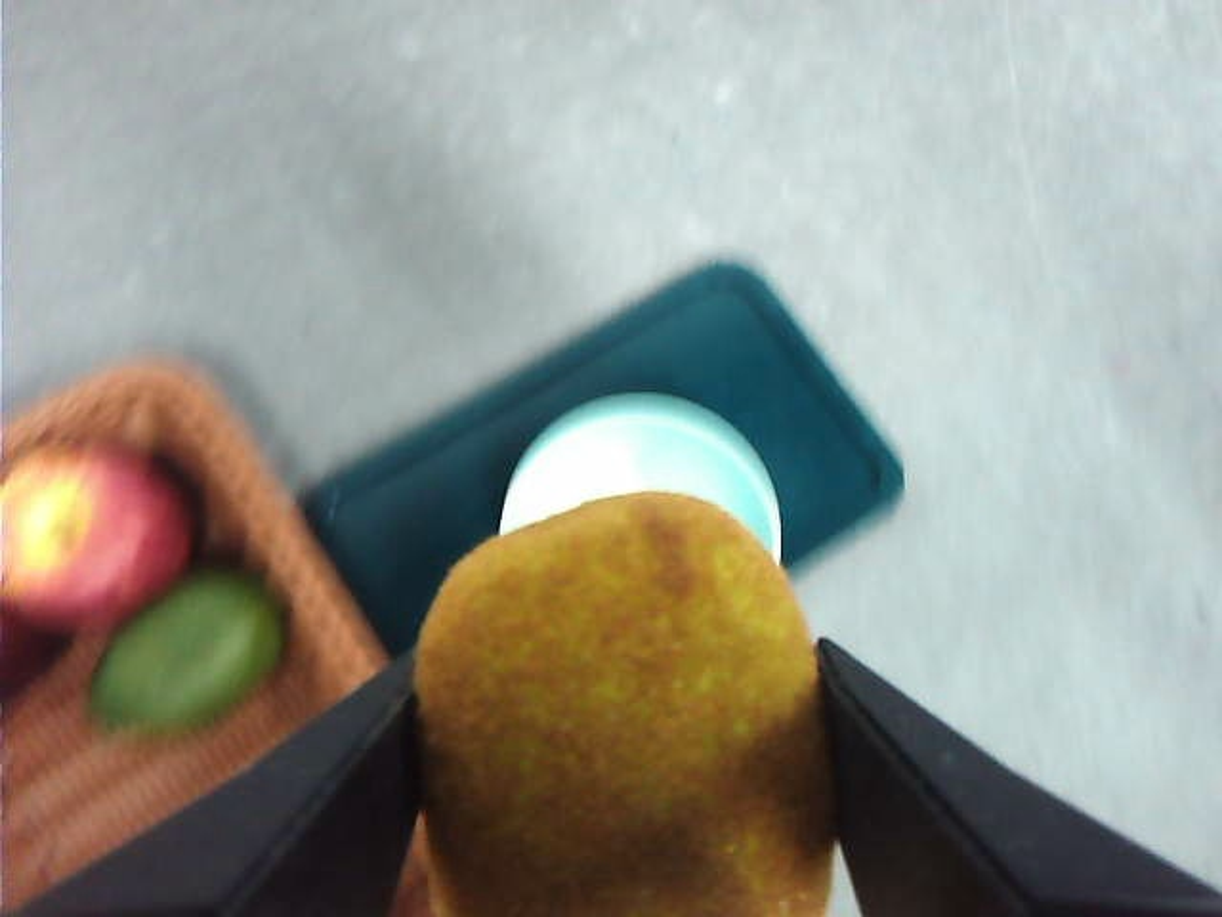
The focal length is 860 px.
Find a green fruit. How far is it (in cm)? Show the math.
Position in the image: (197, 650)
Edges: (147, 610), (225, 709)
Size in pixels = sqrt((225 - 147)**2 + (709 - 610)**2) = 126 px
Physical size ~ 5.0 cm
Distance from the camera = focal length * physical size / size in pixels = 860 * 5.0 / 126 = 34.1 cm
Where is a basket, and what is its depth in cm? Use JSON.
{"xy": [86, 788], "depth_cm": 37.4}
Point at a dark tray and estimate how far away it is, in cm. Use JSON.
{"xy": [715, 342], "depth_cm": 45.7}
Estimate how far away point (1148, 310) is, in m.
0.49
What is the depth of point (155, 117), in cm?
46.8
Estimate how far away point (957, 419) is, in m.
0.46
